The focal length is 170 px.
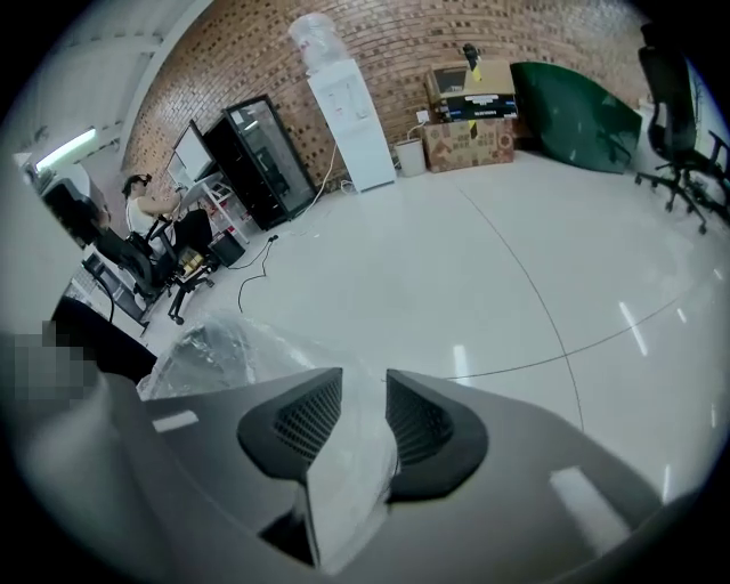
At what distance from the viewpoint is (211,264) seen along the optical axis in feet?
4.450

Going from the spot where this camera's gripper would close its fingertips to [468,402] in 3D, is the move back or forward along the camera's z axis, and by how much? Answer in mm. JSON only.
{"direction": "back", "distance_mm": 46}

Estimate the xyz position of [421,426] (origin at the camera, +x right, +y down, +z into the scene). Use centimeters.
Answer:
(2.8, 7.1, 7.0)

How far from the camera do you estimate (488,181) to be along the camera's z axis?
708 millimetres

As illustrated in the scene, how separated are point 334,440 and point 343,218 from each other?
97.9 centimetres

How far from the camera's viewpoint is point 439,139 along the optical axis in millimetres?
832

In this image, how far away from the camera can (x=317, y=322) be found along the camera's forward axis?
1.637 feet

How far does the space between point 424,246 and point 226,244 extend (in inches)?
59.97

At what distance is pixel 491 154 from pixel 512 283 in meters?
1.089

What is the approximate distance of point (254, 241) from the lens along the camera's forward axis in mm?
1446

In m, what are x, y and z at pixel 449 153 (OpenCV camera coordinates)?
(0.548, -0.857, 0.881)

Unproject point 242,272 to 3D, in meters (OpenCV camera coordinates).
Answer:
(-0.846, -0.097, 1.039)

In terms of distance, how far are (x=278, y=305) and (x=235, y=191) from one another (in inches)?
53.96

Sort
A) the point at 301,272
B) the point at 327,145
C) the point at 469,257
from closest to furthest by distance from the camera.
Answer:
the point at 469,257 < the point at 301,272 < the point at 327,145

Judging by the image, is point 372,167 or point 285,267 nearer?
point 285,267

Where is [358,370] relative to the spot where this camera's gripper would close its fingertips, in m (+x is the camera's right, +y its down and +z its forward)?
(-0.007, 0.135, 0.255)

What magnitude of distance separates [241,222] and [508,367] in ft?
7.033

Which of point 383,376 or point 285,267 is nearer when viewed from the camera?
point 383,376

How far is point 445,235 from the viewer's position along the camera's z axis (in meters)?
0.550

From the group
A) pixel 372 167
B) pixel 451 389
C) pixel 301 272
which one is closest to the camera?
pixel 451 389

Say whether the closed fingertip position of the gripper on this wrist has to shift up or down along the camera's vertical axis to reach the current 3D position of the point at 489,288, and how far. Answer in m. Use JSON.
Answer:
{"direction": "up", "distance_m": 0.048}

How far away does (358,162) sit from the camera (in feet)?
3.295

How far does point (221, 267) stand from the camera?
4.544 feet

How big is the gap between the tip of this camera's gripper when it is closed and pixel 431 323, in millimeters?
313

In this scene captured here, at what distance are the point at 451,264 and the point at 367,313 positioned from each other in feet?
0.907

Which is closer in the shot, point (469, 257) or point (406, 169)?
point (469, 257)

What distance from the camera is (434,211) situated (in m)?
0.677
